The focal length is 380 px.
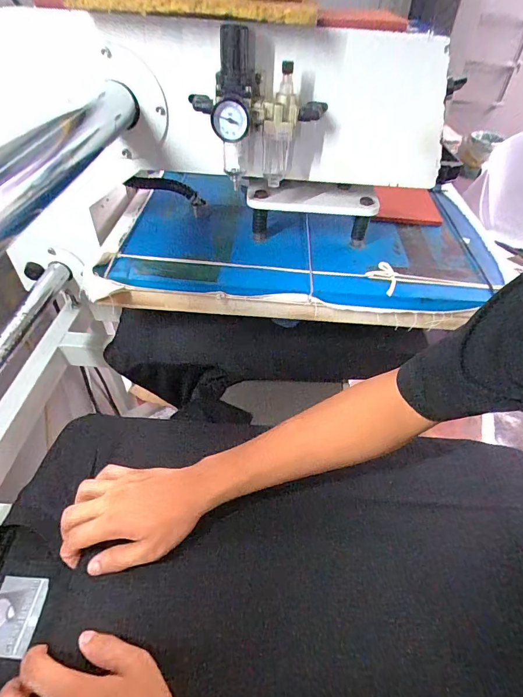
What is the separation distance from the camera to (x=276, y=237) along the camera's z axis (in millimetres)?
588

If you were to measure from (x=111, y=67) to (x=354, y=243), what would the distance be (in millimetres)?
383

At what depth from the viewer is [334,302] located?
0.500 m

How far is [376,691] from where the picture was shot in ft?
1.080

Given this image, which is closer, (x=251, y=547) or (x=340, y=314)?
(x=251, y=547)

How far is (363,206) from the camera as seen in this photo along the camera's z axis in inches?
20.71

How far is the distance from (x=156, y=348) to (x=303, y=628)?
0.417 metres

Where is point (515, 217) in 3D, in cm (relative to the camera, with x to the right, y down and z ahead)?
(106.4, -54.9, 157.7)

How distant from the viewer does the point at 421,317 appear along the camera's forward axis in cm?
50.6

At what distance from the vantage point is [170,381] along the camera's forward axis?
2.073ft

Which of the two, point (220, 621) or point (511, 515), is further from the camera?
point (511, 515)

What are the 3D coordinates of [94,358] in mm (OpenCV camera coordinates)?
(-339, 21, 761)

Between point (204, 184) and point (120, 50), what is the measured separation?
182 mm

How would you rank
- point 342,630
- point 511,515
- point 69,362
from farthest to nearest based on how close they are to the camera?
point 69,362
point 511,515
point 342,630

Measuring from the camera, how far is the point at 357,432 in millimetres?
371

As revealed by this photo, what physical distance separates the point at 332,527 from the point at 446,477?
15.0 cm

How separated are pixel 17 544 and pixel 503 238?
1.925m

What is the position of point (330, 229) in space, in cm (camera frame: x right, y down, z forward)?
(10.4, -17.9, 56.4)

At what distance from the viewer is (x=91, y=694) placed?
0.896ft

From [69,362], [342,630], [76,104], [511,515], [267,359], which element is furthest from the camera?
[69,362]

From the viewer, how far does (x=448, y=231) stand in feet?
2.020

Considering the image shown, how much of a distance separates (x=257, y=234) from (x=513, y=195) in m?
1.457
